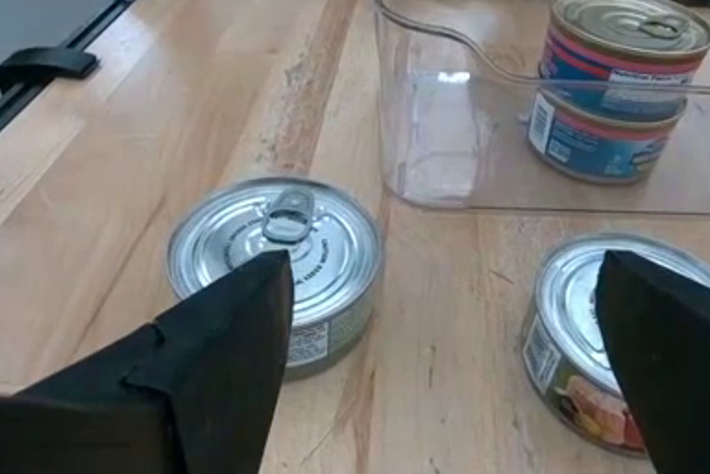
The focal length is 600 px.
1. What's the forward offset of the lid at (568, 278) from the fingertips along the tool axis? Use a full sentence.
The lid at (568, 278) lies ahead of the gripper tips, along the gripper axis, by 12.5 cm.
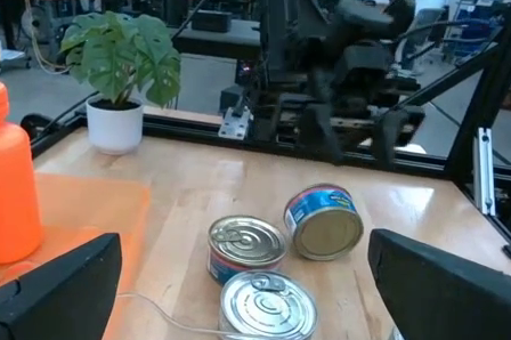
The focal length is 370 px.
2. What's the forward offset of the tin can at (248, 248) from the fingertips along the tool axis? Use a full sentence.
The tin can at (248, 248) lies ahead of the gripper tips, along the gripper axis, by 23.7 cm.
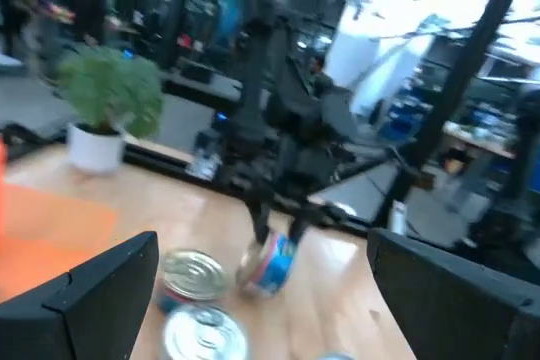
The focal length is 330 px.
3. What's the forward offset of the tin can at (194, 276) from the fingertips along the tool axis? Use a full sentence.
The tin can at (194, 276) lies ahead of the gripper tips, along the gripper axis, by 21.7 cm.
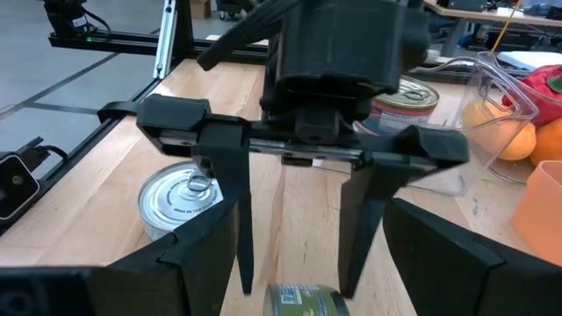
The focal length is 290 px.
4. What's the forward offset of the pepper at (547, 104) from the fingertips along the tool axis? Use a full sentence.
The pepper at (547, 104) lies ahead of the gripper tips, along the gripper axis, by 27.0 cm.
